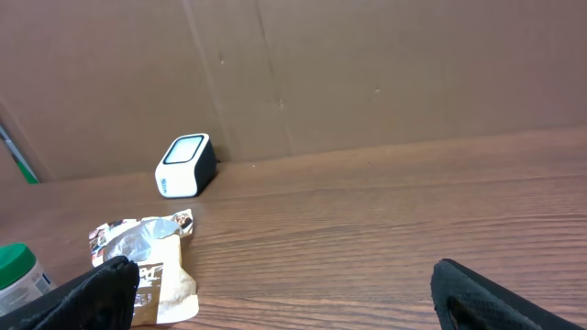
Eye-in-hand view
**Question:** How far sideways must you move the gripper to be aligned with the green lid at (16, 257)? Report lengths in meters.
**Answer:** left 0.322 meters

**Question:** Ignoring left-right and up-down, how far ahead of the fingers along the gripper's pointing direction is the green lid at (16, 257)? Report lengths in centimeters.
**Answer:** ~19.4 centimeters

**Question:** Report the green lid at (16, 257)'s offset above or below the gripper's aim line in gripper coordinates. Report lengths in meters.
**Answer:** down 0.172 meters

